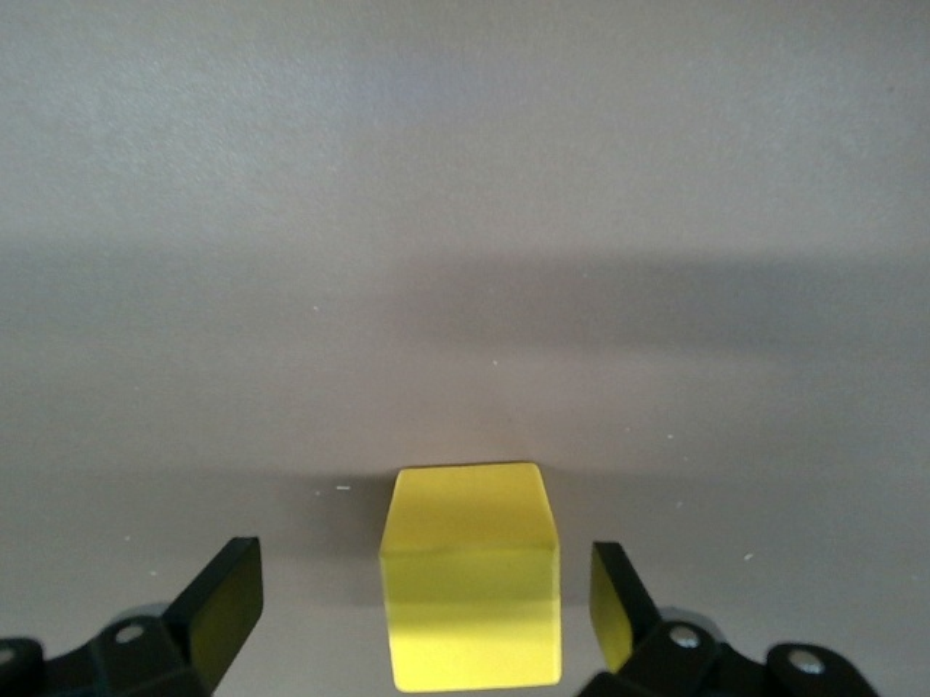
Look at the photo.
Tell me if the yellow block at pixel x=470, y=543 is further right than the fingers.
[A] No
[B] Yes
B
